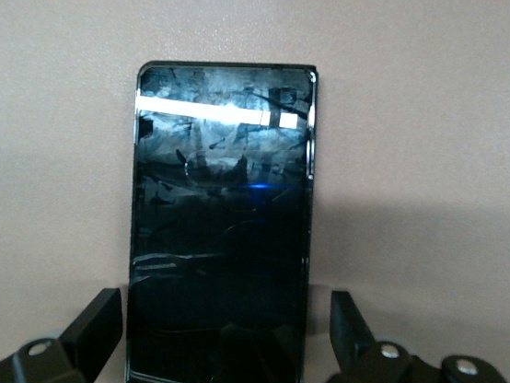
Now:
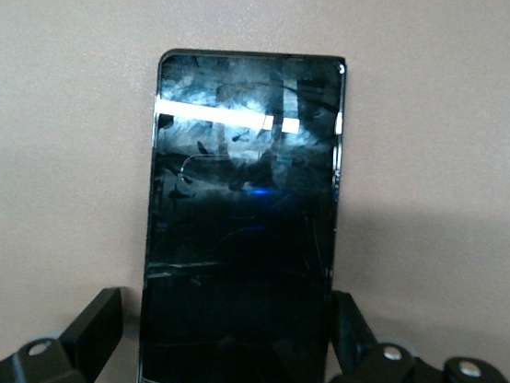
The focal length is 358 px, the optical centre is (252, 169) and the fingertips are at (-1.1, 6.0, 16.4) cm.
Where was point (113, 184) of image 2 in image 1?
[99, 191]
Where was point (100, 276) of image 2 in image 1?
[89, 279]
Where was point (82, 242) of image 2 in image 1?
[71, 247]
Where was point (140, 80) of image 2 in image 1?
[121, 91]
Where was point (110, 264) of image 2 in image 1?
[97, 268]
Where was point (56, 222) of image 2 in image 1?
[46, 229]
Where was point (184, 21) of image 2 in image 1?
[162, 33]
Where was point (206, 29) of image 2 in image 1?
[184, 40]
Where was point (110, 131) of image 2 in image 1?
[95, 140]
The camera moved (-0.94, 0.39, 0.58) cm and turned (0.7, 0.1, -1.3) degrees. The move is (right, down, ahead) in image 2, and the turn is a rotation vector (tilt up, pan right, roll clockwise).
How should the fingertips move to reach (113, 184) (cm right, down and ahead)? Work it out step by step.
Match in image 1: (99, 191)
Lens distortion: small, but the point shifts too little to triangulate reliably
Estimated depth ≈ 14.8 cm
Right of the camera = (x - centre x) * depth / focal length = (113 - 252) * 14.8 / 358 = -5.7 cm
Down from the camera = (y - centre y) * depth / focal length = (184 - 169) * 14.8 / 358 = 0.6 cm
From the fingertips = (right, down, depth) - fingertips = (-5.7, 0.6, 14.8) - (-1.1, 6.0, 16.4) = (-4.6, -5.4, -1.6) cm
Is that point where the fingertips would close? no
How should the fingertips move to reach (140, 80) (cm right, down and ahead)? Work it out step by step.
Match in image 1: (121, 91)
Lens distortion: small
Corrected for the turn = (121, 91) rotated by (-0.7, -0.1, 1.3) degrees = (122, 93)
Parallax in x = 122 - 140 = -18 px
Pixels from centre = 122 - 252 = -130 px
Depth = (focal length * move right - pixels from centre * move ahead) / parallax = (358 * (-0.94) - (-130) * 0.58) / (-18) = (-336.52 - (-75.4)) / (-18) = -261.12 / (-18) = 14.5 cm
Right of the camera = (x - centre x) * depth / focal length = (140 - 252) * 14.5 / 358 = -4.5 cm
Down from the camera = (y - centre y) * depth / focal length = (80 - 169) * 14.5 / 358 = -3.6 cm
From the fingertips = (right, down, depth) - fingertips = (-4.5, -3.6, 14.5) - (-1.1, 6.0, 16.4) = (-3.4, -9.6, -1.9) cm
Is that point where the fingertips would close? no
